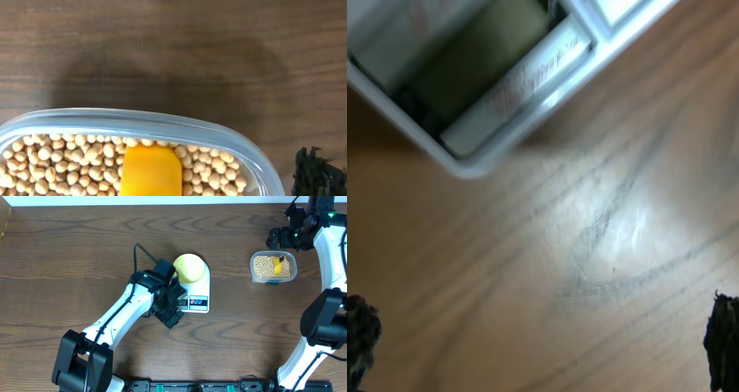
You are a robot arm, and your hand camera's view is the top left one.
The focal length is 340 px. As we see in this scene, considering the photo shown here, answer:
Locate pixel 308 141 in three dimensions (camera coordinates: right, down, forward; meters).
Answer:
(0.088, 0.029, 0.242)

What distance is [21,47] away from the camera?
22.1 cm

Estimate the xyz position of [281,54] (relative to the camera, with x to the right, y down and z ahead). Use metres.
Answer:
(0.069, -0.029, 0.233)

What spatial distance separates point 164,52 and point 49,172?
0.356 ft

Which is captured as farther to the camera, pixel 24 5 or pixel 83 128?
pixel 24 5

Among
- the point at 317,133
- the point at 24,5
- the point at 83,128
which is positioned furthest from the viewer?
the point at 317,133

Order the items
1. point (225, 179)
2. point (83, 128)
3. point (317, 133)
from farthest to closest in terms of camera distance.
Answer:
point (317, 133) → point (225, 179) → point (83, 128)

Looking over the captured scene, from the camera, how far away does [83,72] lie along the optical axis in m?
0.226

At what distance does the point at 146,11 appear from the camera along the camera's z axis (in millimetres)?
223

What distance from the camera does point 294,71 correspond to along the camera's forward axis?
0.235 metres

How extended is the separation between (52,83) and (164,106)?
80 mm

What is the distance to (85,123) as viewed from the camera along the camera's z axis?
16.3 cm

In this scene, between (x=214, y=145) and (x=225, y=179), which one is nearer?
(x=214, y=145)

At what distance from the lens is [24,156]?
16.9 cm

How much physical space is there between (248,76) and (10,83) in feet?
0.544

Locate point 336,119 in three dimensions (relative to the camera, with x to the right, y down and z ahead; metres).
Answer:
(0.105, 0.014, 0.241)

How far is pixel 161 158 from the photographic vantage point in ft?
0.587

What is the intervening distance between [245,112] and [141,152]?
3.53 inches

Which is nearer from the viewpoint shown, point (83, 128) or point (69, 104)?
point (83, 128)

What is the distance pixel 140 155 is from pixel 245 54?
103 mm

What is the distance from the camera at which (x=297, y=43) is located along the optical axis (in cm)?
23.3

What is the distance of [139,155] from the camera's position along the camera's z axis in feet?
0.579

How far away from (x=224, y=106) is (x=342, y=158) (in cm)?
8.4
